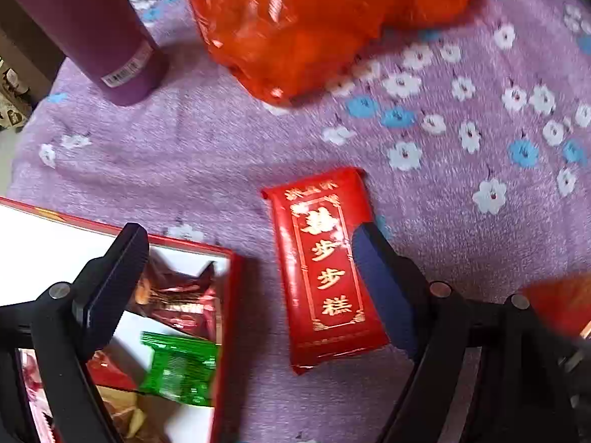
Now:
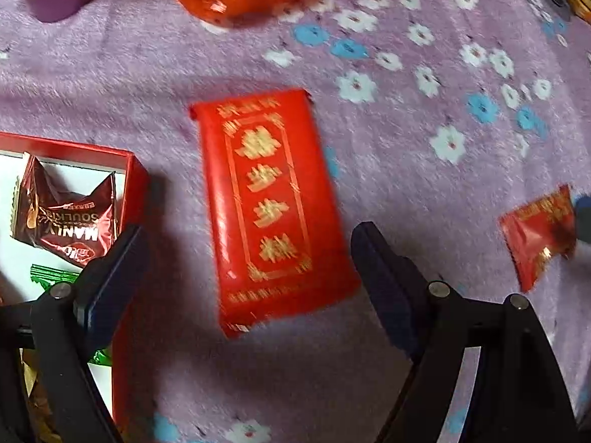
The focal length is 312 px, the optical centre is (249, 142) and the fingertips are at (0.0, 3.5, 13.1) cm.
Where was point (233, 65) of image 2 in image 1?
[296, 149]
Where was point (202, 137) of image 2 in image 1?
[273, 215]
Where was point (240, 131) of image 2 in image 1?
[305, 212]
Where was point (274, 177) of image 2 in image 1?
[334, 249]
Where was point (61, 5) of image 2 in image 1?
[133, 91]
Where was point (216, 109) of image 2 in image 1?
[284, 193]
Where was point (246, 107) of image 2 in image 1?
[309, 190]
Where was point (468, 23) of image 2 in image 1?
[508, 65]
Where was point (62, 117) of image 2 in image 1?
[150, 200]
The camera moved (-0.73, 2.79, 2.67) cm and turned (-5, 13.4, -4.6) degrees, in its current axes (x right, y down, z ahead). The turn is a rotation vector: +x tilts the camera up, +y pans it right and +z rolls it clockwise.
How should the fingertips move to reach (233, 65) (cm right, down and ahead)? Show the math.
Same point in image 1: (296, 149)
Lens distortion: small
Corrected for the turn = (296, 149) rotated by (5, -13.4, 4.6) degrees = (223, 122)
Disparity in y = 122 - 65 = 57 px
Pixels from centre = 122 - 142 = -20 px
Depth = (focal length * move down - pixels from centre * move ahead) / disparity = (312 * 2.79 - (-20) * 2.67) / 57 = (870.48 - (-53.4)) / 57 = 923.88 / 57 = 16.2 cm
Right of the camera = (x - centre x) * depth / focal length = (233 - 249) * 16.2 / 312 = -0.8 cm
Down from the camera = (y - centre y) * depth / focal length = (65 - 142) * 16.2 / 312 = -4.0 cm
Offset = (right, down, depth) - fingertips = (-0.8, -4.0, 16.2) - (0.0, 3.5, 13.1) = (-0.8, -7.5, 3.1) cm
Between the fingers? no
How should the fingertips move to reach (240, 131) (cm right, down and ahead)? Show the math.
Same point in image 1: (305, 212)
Lens distortion: small
Corrected for the turn = (305, 212) rotated by (5, -13.4, 4.6) degrees = (227, 184)
Disparity in y = 184 - 131 = 53 px
Pixels from centre = 184 - 142 = 42 px
Depth = (focal length * move down - pixels from centre * move ahead) / disparity = (312 * 2.79 - 42 * 2.67) / 53 = (870.48 - 112.14) / 53 = 758.34 / 53 = 14.3 cm
Right of the camera = (x - centre x) * depth / focal length = (240 - 249) * 14.3 / 312 = -0.4 cm
Down from the camera = (y - centre y) * depth / focal length = (131 - 142) * 14.3 / 312 = -0.5 cm
Offset = (right, down, depth) - fingertips = (-0.4, -0.5, 14.3) - (0.0, 3.5, 13.1) = (-0.4, -4.0, 1.2) cm
Between the fingers? no
